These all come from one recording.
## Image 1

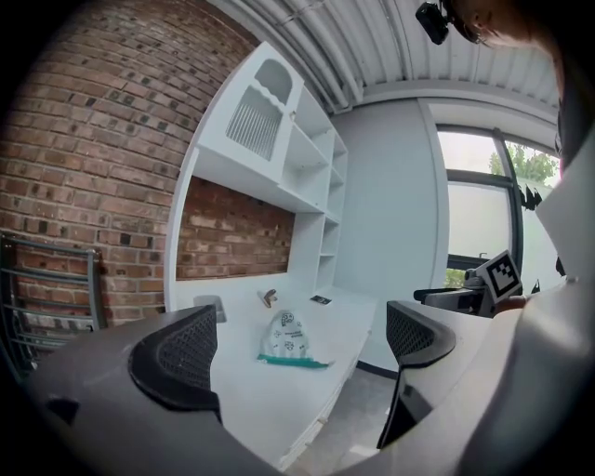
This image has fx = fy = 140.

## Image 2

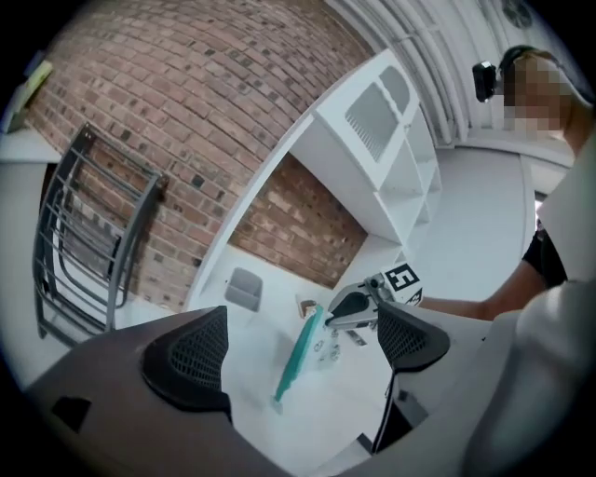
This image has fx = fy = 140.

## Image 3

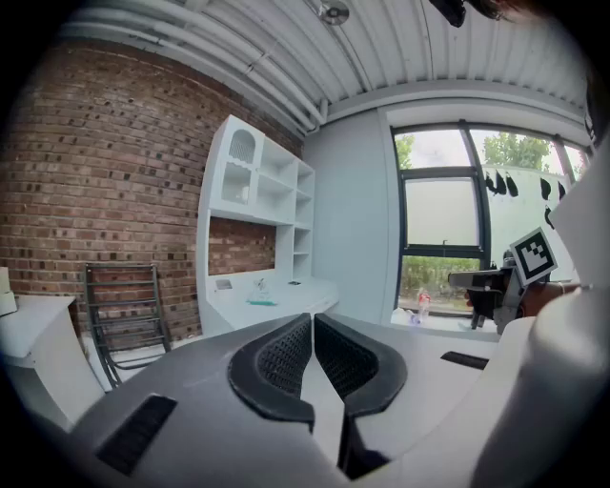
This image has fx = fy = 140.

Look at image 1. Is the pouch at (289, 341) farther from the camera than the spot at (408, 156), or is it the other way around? spot at (408, 156)
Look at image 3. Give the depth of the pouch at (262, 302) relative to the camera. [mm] 715
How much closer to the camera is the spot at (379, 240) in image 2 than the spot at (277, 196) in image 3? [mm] 616
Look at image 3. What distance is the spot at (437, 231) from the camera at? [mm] 1200
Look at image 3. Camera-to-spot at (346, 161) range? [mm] 1451
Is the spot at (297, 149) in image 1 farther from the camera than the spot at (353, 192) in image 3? no
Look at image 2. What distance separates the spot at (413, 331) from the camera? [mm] 44
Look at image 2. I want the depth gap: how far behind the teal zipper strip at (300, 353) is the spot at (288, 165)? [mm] 402
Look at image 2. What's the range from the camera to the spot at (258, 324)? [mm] 330
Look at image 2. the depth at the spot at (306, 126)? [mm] 273
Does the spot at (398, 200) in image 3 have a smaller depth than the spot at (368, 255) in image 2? no
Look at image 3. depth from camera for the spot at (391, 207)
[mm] 1209
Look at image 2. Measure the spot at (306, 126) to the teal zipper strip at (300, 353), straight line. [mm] 438
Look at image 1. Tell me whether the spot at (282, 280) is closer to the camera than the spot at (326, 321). no
